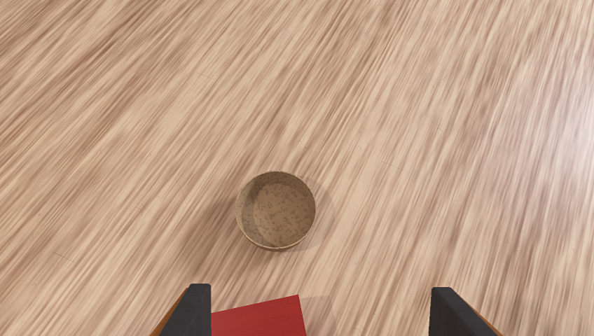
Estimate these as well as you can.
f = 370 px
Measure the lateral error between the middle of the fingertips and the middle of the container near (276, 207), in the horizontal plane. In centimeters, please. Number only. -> 11
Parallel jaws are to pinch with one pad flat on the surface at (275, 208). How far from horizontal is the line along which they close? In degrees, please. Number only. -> 90
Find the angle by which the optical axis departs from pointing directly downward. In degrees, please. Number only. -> 24
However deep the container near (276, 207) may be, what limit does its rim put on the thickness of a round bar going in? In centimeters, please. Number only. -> 8
